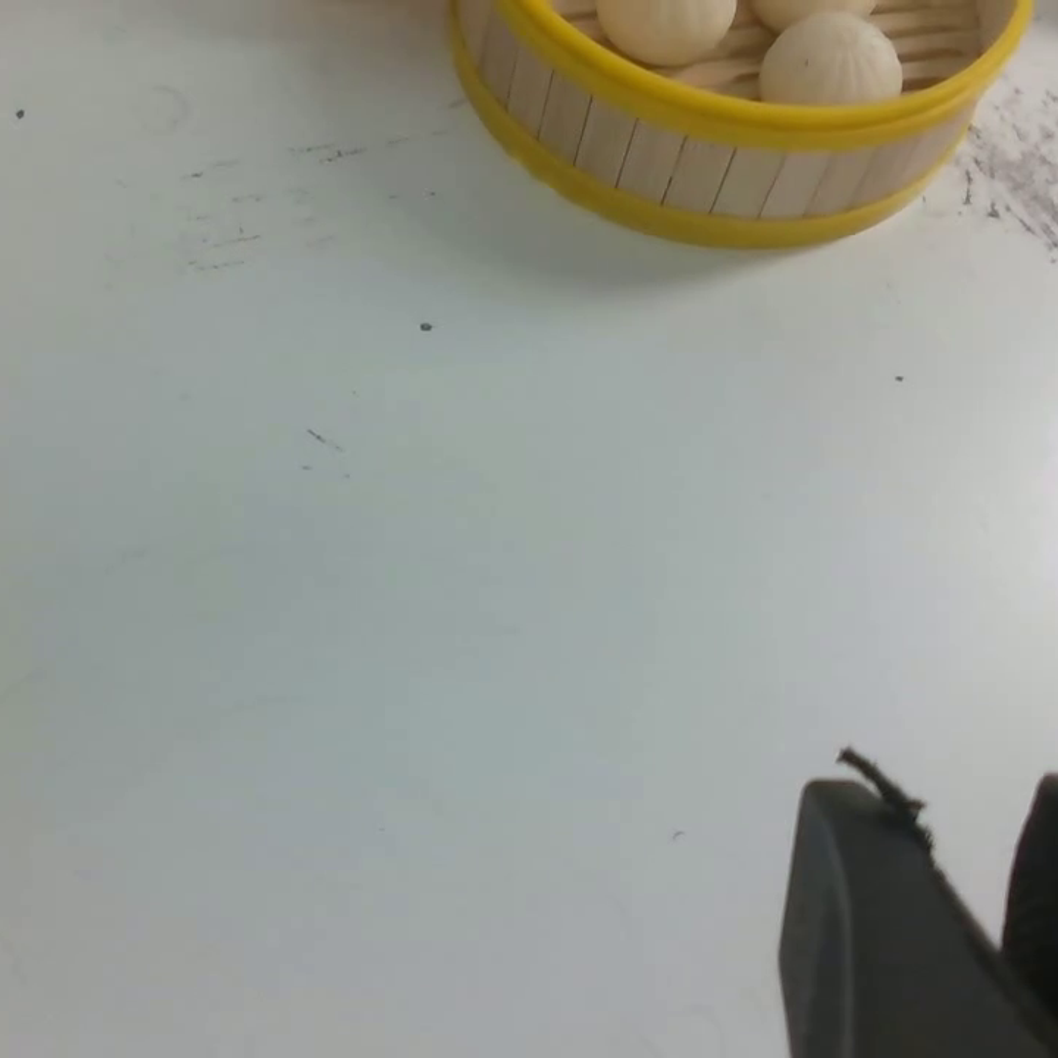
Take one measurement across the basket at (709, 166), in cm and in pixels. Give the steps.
Real size: about 18.3 cm
Opposite edges: (485, 123), (967, 123)
Size in the image = 967 - 485 = 482 px
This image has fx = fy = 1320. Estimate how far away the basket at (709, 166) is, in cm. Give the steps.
Depth = focal length * real size / size in the image = 1320 * 18.3 / 482 = 50.1 cm
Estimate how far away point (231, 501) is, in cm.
44.8
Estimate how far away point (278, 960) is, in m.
0.38
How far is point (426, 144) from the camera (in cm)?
52.8
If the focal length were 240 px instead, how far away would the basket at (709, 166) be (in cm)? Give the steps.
Depth = focal length * real size / size in the image = 240 * 18.3 / 482 = 9.1 cm
